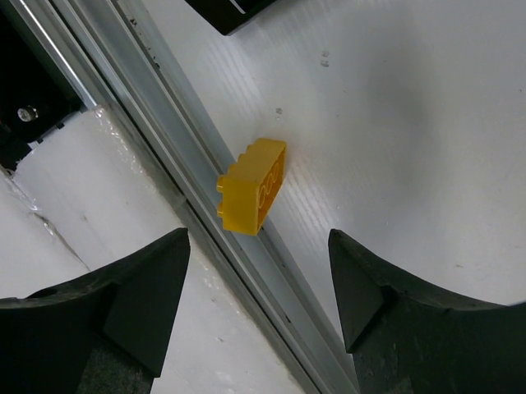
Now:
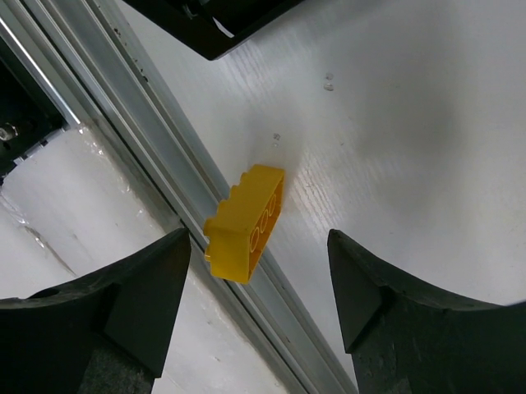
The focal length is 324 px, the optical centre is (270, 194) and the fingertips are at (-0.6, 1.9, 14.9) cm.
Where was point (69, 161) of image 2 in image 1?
[84, 142]
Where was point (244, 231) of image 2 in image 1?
[253, 183]
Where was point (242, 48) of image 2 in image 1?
[250, 28]
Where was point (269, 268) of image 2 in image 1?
[269, 245]
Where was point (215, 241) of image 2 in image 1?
[225, 195]
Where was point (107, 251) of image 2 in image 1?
[117, 229]
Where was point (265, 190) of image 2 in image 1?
[270, 155]
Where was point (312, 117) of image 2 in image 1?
[311, 92]
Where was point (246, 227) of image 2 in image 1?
[256, 180]
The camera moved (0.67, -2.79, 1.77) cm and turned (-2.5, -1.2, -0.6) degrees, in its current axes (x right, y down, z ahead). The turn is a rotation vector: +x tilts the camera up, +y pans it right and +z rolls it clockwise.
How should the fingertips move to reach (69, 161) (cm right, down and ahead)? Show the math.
Match in image 1: (84, 142)
Lens distortion: small
Without the rotation = (84, 142) rotated by (2.5, 1.2, 0.6) degrees = (92, 126)
Parallax in y = 126 − 161 = -35 px
Pixels from centre = 126 − 194 = -68 px
Depth = (focal length × move down − pixels from centre × move ahead) / parallax = (324 × (-2.79) − (-68) × 1.77) / (-35) = (-903.96 − (-120.36)) / (-35) = -783.6 / (-35) = 22.4 cm
Right of the camera ≈ -14.1 cm
Down from the camera ≈ -2.3 cm
From the fingertips = (right, down, depth) − fingertips = (-14.1, -2.3, 22.4) − (-0.6, 1.9, 14.9) = (-13.5, -4.2, 7.5) cm
Between the fingers? no
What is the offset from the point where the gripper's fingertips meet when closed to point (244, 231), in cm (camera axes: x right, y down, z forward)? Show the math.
Match in image 1: (253, 183)
Lens distortion: small
Without the rotation = (253, 183) rotated by (2.5, 1.2, 0.6) degrees = (260, 169)
Parallax in y = 169 − 231 = -62 px
Pixels from centre = 169 − 194 = -25 px
Depth = (focal length × move down − pixels from centre × move ahead) / parallax = (324 × (-2.79) − (-25) × 1.77) / (-62) = (-903.96 − (-44.25)) / (-62) = -859.71 / (-62) = 13.9 cm
Right of the camera = (x − centre x) × depth / focal length = (244 − 270) × 13.9 / 324 = -1.1 cm
Down from the camera = (y − centre y) × depth / focal length = (231 − 194) × 13.9 / 324 = 1.6 cm
From the fingertips = (right, down, depth) − fingertips = (-1.1, 1.6, 13.9) − (-0.6, 1.9, 14.9) = (-0.5, -0.3, -1.0) cm
Between the fingers? yes
